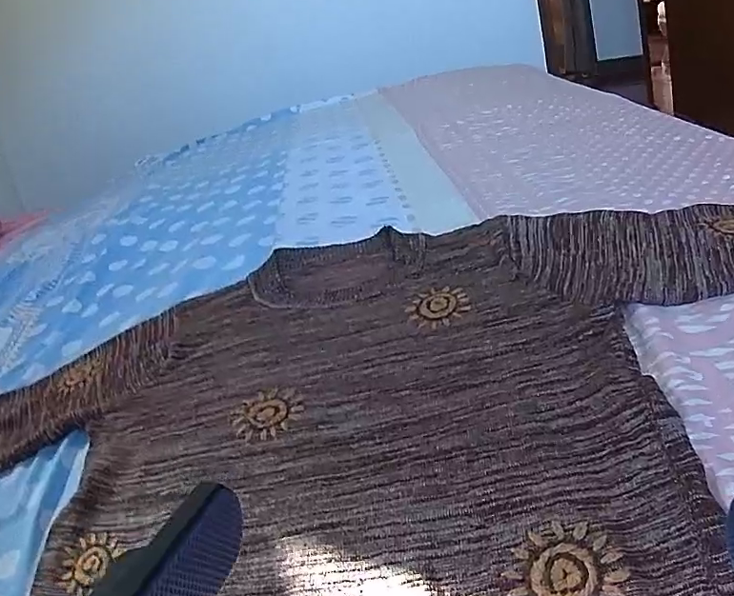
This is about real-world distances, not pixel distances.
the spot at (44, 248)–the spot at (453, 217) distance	34 in
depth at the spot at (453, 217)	24 in
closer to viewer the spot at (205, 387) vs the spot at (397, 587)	the spot at (397, 587)
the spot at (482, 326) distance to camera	16 in
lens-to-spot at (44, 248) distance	41 in
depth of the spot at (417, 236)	22 in
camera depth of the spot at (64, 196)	93 in
